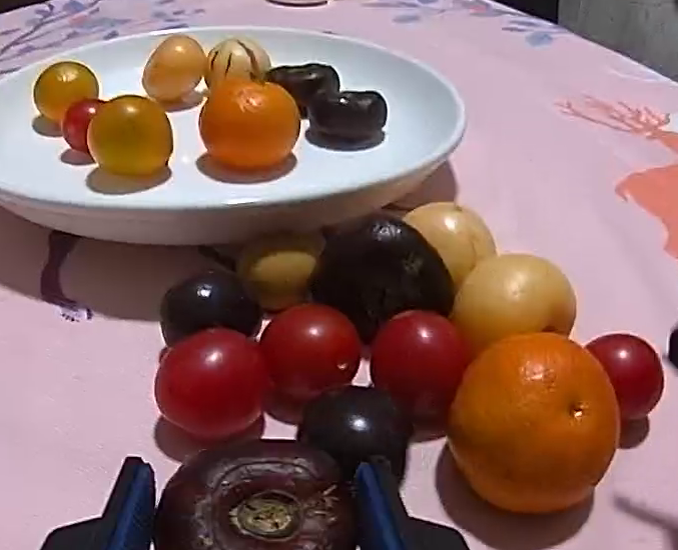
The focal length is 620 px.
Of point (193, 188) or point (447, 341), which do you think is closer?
point (447, 341)

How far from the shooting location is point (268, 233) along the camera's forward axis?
0.215 m

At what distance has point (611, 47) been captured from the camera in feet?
5.406

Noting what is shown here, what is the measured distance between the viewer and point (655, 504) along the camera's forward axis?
0.519ft

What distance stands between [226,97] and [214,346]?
0.142 meters

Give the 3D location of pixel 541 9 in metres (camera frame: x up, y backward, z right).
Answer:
(0.816, -1.705, 0.640)

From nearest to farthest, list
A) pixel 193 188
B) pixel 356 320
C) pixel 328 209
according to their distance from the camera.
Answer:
pixel 356 320, pixel 328 209, pixel 193 188

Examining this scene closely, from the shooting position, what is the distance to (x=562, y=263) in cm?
25.6

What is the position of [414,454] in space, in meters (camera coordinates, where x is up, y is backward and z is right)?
(-0.050, -0.169, 0.022)

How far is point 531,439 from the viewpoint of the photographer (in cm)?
13.7

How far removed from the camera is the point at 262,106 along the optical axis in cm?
26.3

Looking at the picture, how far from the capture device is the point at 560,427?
13.7 cm

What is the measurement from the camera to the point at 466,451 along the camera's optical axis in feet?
0.479

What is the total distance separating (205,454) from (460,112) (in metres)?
0.213

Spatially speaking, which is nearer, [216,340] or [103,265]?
[216,340]

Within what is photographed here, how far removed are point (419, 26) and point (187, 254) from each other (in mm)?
427

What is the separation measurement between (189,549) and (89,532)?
23 millimetres

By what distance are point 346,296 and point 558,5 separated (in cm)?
192.9

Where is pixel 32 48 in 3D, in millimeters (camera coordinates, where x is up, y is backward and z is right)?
(214, -486, -271)

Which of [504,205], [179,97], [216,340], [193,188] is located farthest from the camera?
[179,97]

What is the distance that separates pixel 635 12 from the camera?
1.527 m

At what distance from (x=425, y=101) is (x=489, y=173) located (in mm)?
51

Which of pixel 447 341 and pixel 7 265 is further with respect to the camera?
pixel 7 265
